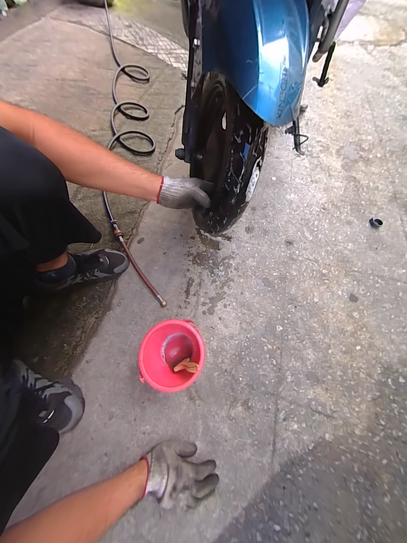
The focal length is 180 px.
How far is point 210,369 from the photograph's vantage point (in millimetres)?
522

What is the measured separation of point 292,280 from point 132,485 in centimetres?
66.6

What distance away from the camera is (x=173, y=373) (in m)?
0.475

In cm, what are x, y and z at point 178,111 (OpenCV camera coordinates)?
(-15.1, -96.3, 106.5)

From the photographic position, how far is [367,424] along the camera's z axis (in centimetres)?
47.2

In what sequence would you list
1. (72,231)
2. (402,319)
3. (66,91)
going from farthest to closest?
(66,91), (402,319), (72,231)

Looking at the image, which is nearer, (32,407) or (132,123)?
(32,407)

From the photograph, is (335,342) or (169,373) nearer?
(169,373)

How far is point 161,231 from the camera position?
71.1 cm

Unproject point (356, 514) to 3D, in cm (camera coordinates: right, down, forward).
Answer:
(35.1, 55.7, 40.6)

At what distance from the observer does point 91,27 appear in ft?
3.871

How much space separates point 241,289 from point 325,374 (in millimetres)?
341

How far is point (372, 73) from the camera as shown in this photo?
132.5 cm

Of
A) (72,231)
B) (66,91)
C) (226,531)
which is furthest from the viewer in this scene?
(66,91)

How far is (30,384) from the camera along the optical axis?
1.382 ft

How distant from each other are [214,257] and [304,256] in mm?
337

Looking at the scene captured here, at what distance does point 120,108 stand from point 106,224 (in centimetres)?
71.5

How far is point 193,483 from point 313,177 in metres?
1.161

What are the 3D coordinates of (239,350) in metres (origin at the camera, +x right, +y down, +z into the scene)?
(0.109, 0.238, 0.537)

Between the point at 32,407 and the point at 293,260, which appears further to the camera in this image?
the point at 293,260

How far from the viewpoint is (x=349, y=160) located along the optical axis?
0.888 meters

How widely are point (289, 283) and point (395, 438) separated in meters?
0.466

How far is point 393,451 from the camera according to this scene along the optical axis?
446mm
